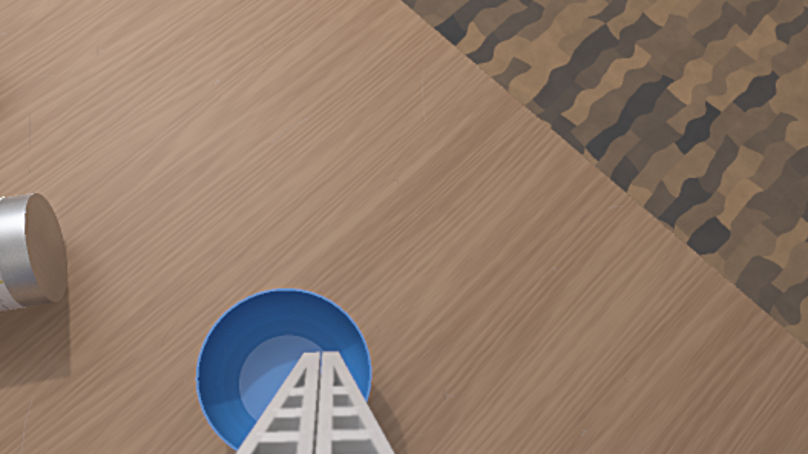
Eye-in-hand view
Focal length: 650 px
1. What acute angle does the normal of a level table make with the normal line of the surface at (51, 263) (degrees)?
90
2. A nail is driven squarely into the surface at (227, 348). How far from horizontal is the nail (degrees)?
34
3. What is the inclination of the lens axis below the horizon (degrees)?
67
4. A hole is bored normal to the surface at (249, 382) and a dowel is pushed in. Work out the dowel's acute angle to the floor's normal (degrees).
0
